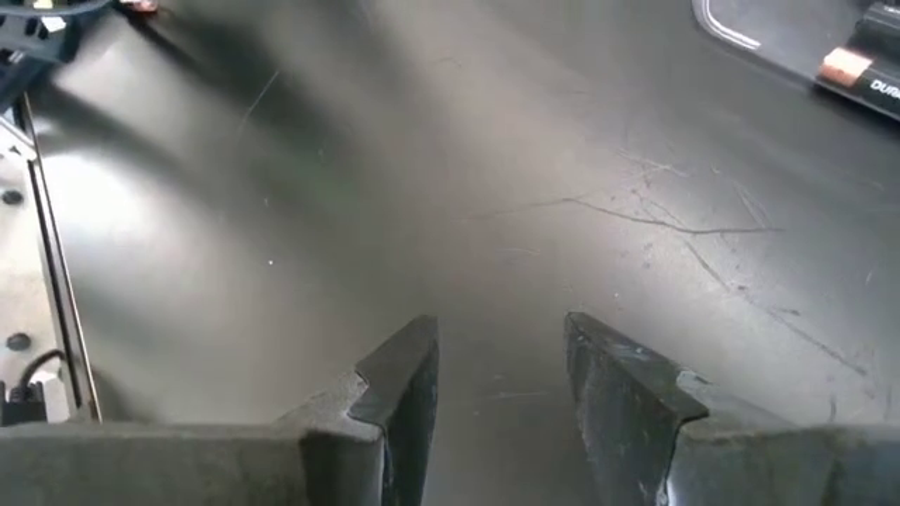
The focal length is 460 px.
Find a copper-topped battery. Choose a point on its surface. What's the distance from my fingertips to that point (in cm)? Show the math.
Where the fingertips would meet: pixel (495, 333), depth ≈ 10.9 cm
Copper-topped battery: pixel (845, 63), depth ≈ 17.4 cm
Forward = object depth − fingertip depth = 17.4 − 10.9 = 6.5 cm
Right of the fingertips ≈ 14.1 cm
Down from the fingertips ≈ -9.2 cm
Distance = √(forward² + right² + down²) = √(6.5² + 14.1² + (-9.2)²) = 18.0 cm
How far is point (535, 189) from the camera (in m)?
0.216
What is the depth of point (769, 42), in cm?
19.4
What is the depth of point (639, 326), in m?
0.180
